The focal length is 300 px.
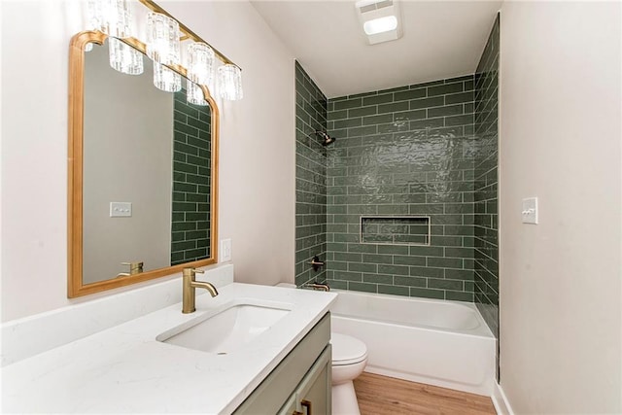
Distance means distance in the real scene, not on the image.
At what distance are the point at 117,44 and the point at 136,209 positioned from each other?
595mm

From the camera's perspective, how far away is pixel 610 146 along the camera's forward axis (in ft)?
2.66

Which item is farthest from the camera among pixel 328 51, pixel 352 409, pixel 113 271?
pixel 328 51

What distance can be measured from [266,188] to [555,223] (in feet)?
5.11

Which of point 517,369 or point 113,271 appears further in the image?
point 517,369

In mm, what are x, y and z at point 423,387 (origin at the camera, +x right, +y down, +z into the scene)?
(800, 1281, 2123)

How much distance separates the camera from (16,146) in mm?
785

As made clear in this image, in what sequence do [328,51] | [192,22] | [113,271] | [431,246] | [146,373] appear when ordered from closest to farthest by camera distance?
[146,373] < [113,271] < [192,22] < [328,51] < [431,246]

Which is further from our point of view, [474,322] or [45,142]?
[474,322]

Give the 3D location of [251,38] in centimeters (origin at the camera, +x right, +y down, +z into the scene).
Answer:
(-38, -107, 189)

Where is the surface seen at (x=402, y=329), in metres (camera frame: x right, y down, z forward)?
(0.68, 0.91, 2.21)

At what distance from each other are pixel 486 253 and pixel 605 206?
1.62 m

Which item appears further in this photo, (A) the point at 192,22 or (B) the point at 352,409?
(B) the point at 352,409

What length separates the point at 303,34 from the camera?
2.19m

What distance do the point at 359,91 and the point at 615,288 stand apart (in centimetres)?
282

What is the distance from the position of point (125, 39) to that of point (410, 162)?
2569 mm

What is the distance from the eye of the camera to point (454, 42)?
2.27 meters

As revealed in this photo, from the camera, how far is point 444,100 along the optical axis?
9.51 ft

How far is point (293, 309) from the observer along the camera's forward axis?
115 centimetres

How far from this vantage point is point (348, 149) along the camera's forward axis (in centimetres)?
327

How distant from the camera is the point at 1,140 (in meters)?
0.75

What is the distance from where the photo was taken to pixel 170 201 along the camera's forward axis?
4.40ft

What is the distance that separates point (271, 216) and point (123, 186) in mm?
1103
